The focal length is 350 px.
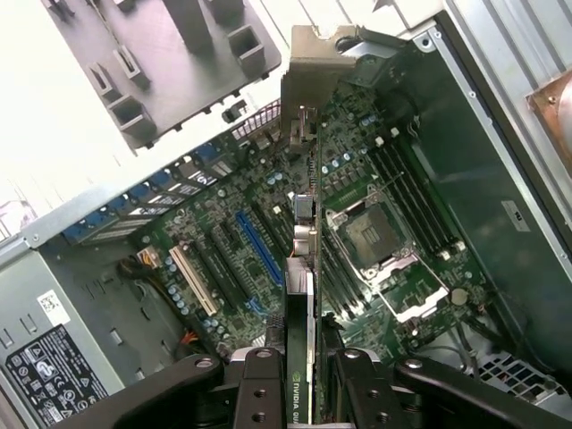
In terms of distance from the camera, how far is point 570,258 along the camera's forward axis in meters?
0.258

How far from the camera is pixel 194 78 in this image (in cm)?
41.0

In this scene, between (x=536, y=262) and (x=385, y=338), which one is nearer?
(x=536, y=262)

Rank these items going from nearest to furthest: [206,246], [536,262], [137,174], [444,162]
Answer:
[137,174] < [536,262] < [444,162] < [206,246]

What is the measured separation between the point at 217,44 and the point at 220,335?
33.8 centimetres

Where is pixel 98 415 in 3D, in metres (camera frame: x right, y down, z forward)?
(-0.041, 0.043, 0.077)

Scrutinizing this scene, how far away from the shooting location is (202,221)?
399mm

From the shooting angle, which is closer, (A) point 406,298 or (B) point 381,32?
(B) point 381,32

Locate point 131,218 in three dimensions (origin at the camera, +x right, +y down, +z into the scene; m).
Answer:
(-0.141, 0.000, 0.322)

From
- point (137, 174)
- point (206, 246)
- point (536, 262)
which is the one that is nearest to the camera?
point (137, 174)

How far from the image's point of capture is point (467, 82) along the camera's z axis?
25.3 centimetres

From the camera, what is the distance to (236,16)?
1.343 feet

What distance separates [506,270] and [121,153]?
17.53 inches

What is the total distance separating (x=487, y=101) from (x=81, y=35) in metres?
0.428

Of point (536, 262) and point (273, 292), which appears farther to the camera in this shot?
point (273, 292)

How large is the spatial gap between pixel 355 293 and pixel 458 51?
0.260 meters

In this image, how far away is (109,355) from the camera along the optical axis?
259mm

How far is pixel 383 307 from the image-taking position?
404mm

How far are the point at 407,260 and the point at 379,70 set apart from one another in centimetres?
20.7

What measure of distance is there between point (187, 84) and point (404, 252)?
318 millimetres

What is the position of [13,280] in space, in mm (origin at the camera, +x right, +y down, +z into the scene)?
(-195, 44, 250)

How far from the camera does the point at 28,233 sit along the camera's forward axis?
245mm

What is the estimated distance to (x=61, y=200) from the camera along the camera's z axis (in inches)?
16.30
